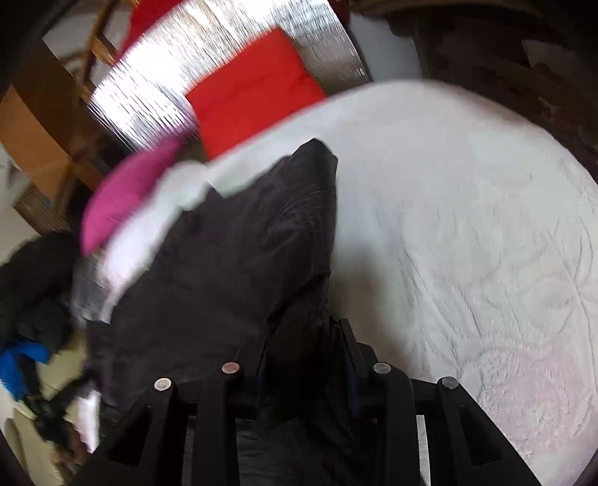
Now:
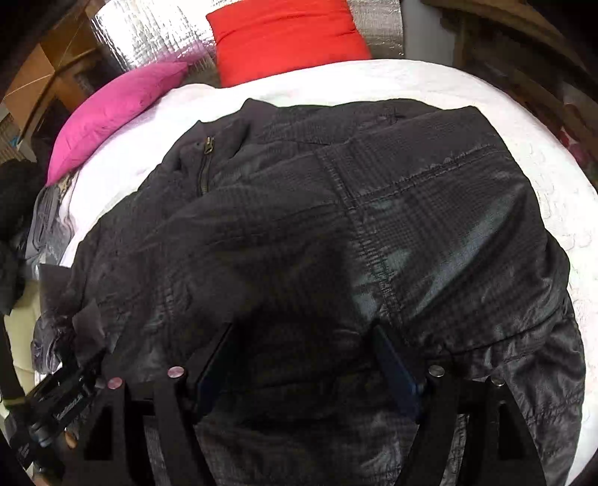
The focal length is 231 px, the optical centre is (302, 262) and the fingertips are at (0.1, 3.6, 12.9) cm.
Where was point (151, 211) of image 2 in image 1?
[151, 285]
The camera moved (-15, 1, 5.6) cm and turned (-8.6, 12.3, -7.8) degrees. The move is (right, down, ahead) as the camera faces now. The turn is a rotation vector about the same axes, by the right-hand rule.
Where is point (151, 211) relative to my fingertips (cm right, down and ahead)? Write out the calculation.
In image 1: (151, 285)
Lens distortion: too large to triangulate
Estimated depth ≈ 19.5 cm
Right of the camera ≈ -15.5 cm
Down from the camera ≈ -5.3 cm
From the fingertips = (right, down, depth) − fingertips = (-15.5, -5.3, 19.5) − (0.1, 3.6, 12.9) = (-15.6, -8.9, 6.6) cm
Would closing now pinch that exact spot? no
